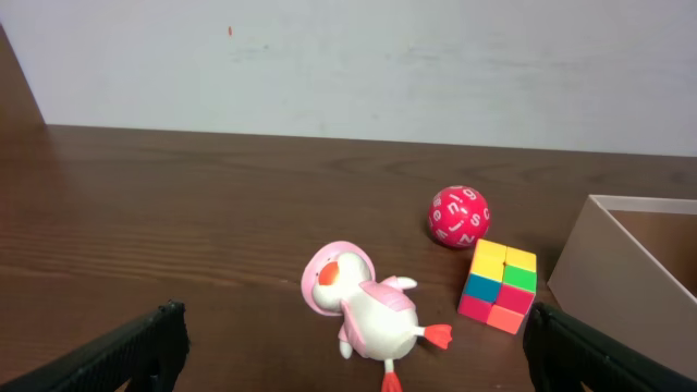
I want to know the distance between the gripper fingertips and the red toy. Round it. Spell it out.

twenty-seven centimetres

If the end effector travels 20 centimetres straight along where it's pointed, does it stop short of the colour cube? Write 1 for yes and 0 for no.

0

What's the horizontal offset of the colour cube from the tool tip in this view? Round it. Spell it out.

twelve centimetres right

